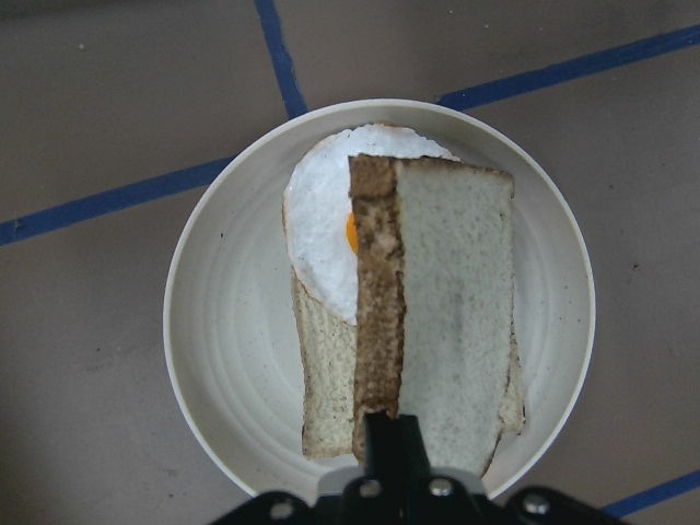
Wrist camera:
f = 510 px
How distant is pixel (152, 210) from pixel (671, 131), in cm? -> roughly 26.9 centimeters
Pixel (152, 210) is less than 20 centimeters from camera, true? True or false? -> false
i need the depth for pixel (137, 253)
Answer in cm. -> roughly 24.1 centimeters
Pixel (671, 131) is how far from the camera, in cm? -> roughly 26.9 centimeters
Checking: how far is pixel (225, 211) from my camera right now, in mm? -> roughly 225 millimeters
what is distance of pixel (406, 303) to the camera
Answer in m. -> roughly 0.153 meters
